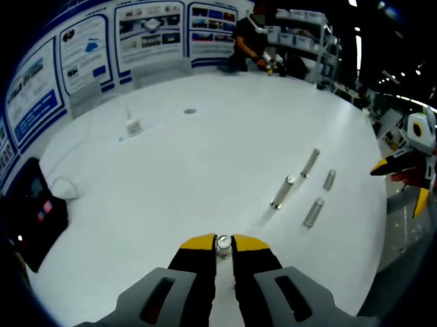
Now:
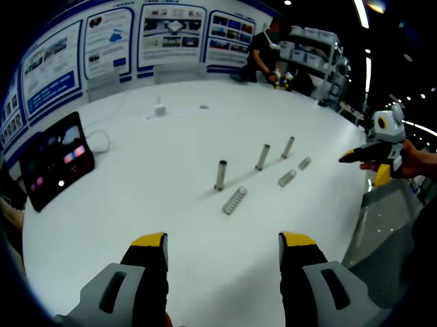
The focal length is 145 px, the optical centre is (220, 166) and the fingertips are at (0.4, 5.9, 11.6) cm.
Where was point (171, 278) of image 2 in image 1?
out of view
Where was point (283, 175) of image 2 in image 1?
[311, 207]
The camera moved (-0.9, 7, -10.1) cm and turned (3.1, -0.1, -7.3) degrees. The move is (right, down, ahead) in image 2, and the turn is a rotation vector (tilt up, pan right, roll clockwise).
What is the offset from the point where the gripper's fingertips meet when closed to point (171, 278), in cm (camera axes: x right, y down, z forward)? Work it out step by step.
Same point in image 1: out of view, so can't triangulate
Depth ≈ 12.6 cm
Right of the camera ≈ -5.9 cm
Down from the camera ≈ 13.3 cm
From the fingertips = (right, down, depth) − fingertips = (-5.9, 13.3, 12.6) − (0.4, 5.9, 11.6) = (-6.3, 7.4, 1.0) cm
If I closed now, would that point be between the fingertips? no
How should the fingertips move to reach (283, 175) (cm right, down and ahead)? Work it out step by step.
Same point in image 1: (311, 207)
Lens distortion: too large to triangulate
Depth ≈ 28.4 cm
Right of the camera ≈ 13.2 cm
Down from the camera ≈ 1.8 cm
From the fingertips = (right, down, depth) − fingertips = (13.2, 1.8, 28.4) − (0.4, 5.9, 11.6) = (12.8, -4.1, 16.8) cm
If I closed now, would that point be between the fingertips? no
